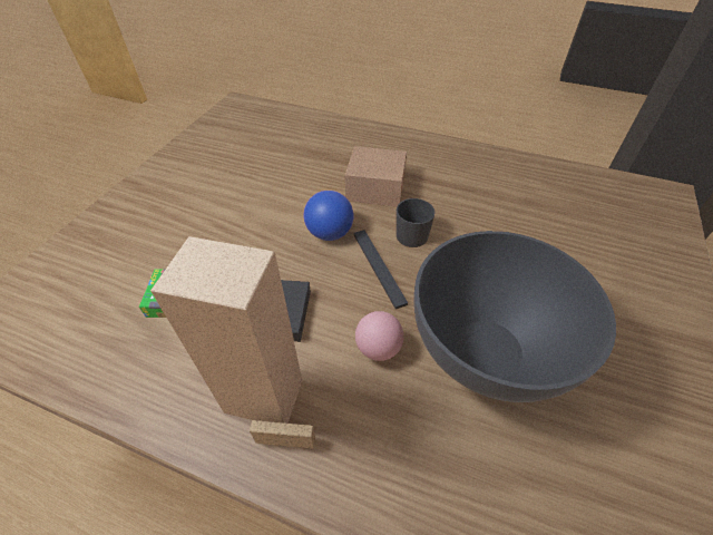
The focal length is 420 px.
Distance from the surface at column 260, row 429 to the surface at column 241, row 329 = 15.6 cm
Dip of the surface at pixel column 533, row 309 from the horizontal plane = 48°
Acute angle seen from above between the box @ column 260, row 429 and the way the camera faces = 85°
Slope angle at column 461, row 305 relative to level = 44°
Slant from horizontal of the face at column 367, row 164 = 0°
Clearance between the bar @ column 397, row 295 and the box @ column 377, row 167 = 6.8 cm
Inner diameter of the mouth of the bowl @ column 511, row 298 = 19.0 cm
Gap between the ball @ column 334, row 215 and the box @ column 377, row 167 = 4.4 cm
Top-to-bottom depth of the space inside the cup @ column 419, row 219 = 4.5 cm
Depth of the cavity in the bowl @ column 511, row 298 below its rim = 10.0 cm
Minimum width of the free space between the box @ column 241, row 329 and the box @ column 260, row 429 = 0.7 cm
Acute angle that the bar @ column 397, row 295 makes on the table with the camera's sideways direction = 68°
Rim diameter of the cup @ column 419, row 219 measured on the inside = 5.2 cm
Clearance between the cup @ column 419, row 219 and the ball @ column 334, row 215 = 6.1 cm
